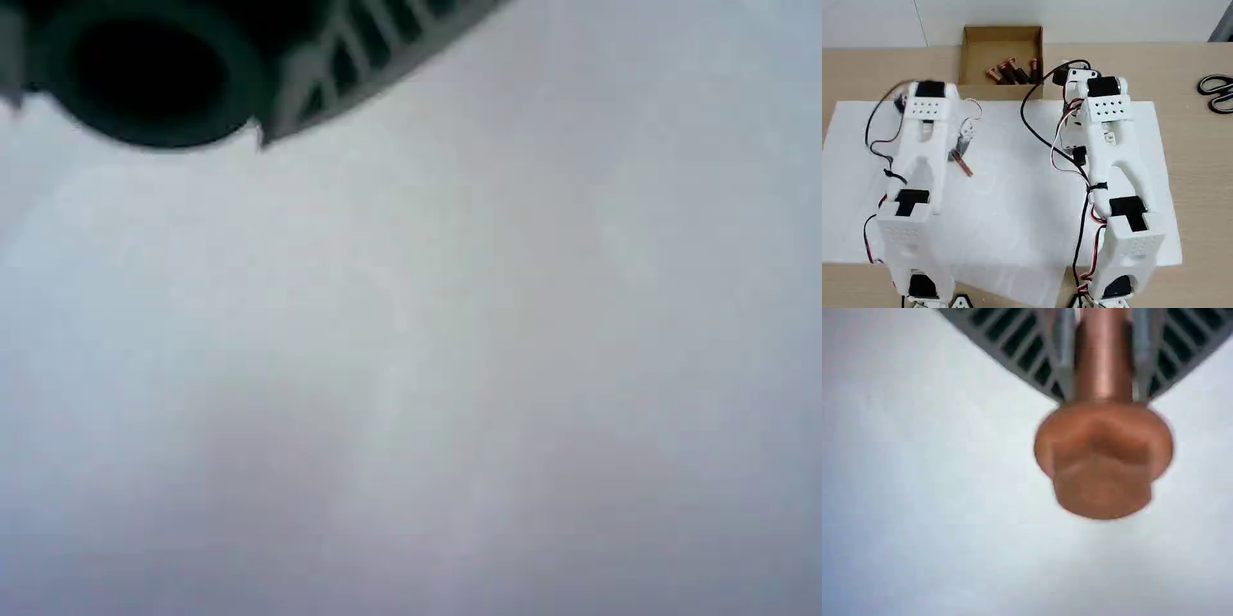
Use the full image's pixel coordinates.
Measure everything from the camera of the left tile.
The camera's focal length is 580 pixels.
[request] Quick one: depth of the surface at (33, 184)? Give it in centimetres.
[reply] 19.2 centimetres.
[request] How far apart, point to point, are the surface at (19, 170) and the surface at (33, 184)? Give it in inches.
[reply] 0.2 inches.
